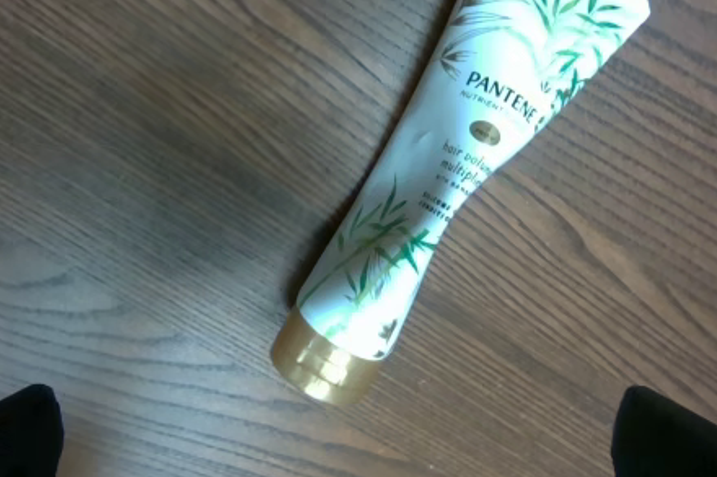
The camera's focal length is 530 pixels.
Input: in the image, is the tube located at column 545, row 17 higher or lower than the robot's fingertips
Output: higher
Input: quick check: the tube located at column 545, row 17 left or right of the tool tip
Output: right
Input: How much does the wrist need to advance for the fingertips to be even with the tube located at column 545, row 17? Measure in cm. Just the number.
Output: 14.8
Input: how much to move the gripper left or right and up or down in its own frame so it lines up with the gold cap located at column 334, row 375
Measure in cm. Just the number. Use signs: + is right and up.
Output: 0.4, -8.1
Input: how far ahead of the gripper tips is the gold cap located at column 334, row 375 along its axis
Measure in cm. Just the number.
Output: 10.2
